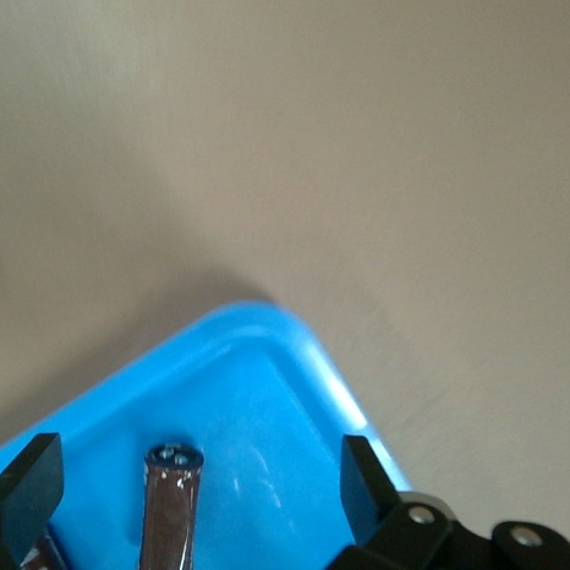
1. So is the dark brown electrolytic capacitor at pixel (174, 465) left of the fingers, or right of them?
left
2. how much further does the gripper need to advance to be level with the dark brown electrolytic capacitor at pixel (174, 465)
4.8cm
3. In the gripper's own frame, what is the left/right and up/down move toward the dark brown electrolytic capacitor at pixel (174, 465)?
left by 1.6cm and down by 2.5cm
